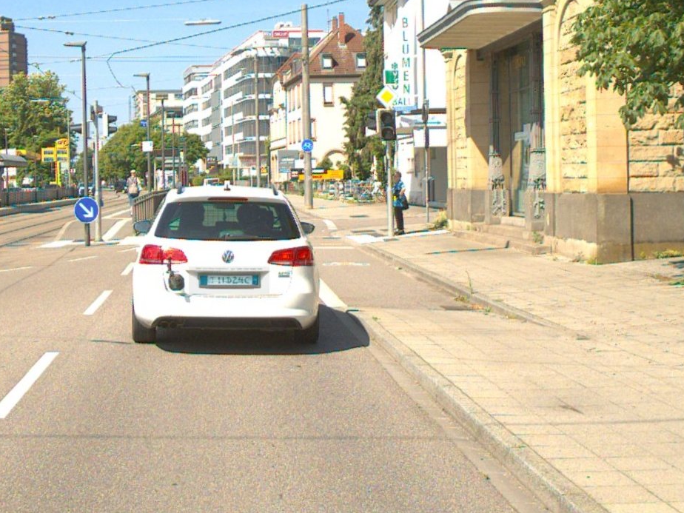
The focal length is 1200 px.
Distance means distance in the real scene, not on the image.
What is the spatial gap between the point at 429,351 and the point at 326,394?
5.51 ft

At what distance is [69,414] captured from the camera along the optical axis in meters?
7.84

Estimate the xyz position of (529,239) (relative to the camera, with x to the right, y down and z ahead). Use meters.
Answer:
(3.51, -0.32, 22.97)

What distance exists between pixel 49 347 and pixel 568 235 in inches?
475

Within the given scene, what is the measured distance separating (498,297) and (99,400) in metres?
7.65

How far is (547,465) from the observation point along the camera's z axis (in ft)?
20.8

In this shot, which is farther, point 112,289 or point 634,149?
point 634,149

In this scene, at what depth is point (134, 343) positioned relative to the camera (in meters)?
11.3

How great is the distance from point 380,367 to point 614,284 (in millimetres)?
6573

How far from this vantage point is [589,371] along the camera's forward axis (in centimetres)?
934

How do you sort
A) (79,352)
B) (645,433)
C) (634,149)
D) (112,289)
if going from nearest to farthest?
(645,433) < (79,352) < (112,289) < (634,149)

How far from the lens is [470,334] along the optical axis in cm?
1147

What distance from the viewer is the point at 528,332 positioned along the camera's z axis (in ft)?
38.4

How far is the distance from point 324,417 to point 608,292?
7805mm

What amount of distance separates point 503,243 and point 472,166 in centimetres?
507

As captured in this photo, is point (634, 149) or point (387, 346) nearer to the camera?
point (387, 346)

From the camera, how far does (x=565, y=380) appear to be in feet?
29.3

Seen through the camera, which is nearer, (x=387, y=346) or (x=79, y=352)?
(x=79, y=352)

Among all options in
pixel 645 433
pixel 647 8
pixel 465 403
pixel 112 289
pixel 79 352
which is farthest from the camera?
pixel 112 289

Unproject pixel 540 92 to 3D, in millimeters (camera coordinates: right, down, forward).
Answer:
(3616, -2870, 22235)

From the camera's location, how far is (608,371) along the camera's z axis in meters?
9.29

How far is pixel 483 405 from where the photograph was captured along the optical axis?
792 cm

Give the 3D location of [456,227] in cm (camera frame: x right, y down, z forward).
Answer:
(268, -66, 2861)
